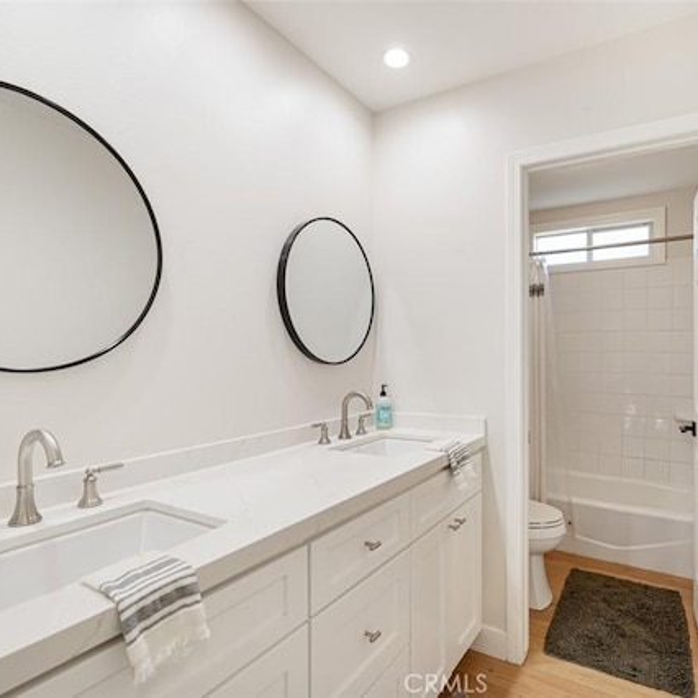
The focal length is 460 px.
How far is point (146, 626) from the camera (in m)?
0.741
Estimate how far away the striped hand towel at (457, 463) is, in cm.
180.6
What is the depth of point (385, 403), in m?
2.258
